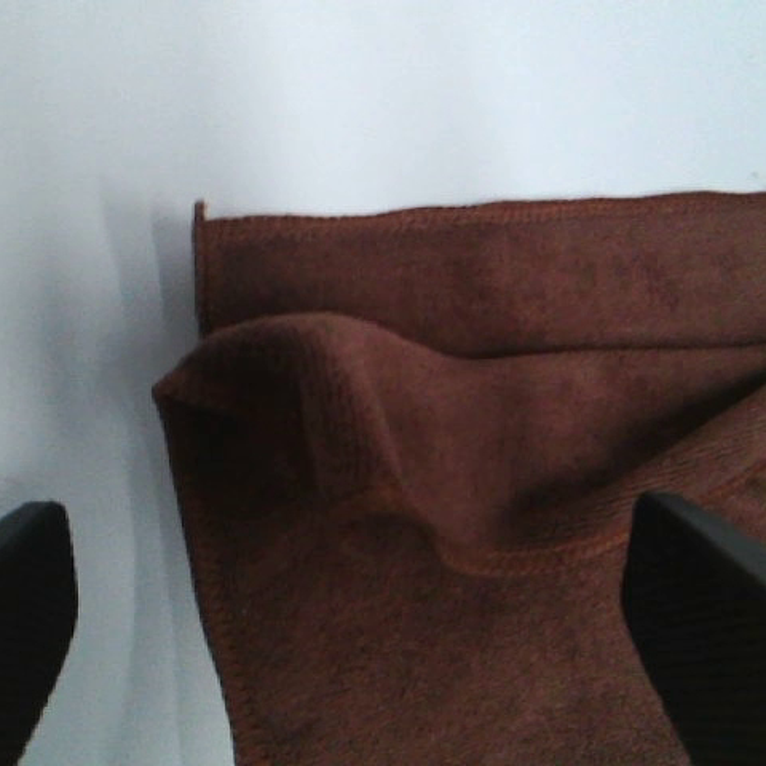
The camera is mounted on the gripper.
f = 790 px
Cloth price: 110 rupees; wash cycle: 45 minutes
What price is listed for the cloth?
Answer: The listed price for the cloth is 110 rupees.
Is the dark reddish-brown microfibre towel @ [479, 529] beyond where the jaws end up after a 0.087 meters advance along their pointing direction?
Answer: no
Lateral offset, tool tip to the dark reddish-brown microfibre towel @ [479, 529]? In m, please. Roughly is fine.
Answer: right by 0.03 meters
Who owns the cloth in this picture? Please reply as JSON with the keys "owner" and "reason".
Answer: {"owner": null, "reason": "The photo doesn't show who the cloth belongs to, so I can't tell."}
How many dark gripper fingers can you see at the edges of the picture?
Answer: There are two dark gripper fingers, one at the left edge and one at the right.
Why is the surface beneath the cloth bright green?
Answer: The surface beneath the cloth isn't green; it's a pale bluish white.
